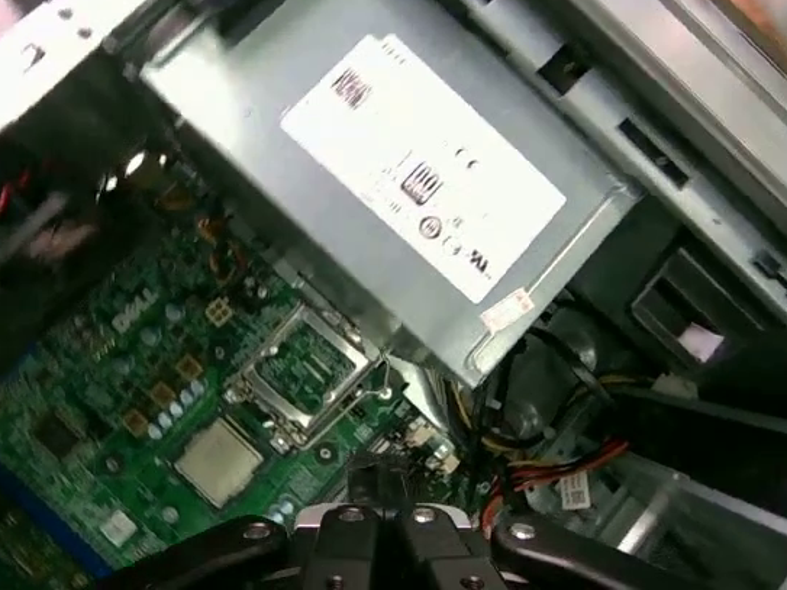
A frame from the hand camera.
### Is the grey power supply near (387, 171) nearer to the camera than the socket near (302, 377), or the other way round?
the grey power supply

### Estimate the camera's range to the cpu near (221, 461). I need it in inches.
11.2 in

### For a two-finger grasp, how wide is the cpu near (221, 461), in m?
0.036 m

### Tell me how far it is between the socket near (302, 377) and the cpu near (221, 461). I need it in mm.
57 mm

